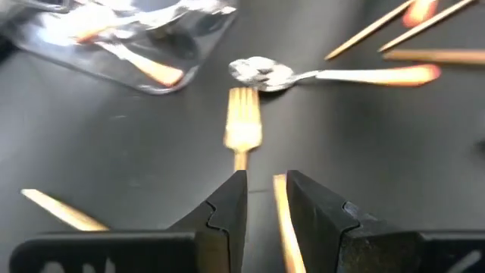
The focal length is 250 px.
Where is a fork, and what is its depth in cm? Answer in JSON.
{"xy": [242, 124], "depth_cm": 19.8}
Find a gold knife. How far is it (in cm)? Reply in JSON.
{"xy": [282, 220], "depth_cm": 16.1}
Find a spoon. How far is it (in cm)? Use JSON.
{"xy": [261, 72], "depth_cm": 21.3}
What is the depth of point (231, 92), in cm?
21.7
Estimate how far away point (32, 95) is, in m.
0.234
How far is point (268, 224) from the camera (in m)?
0.162
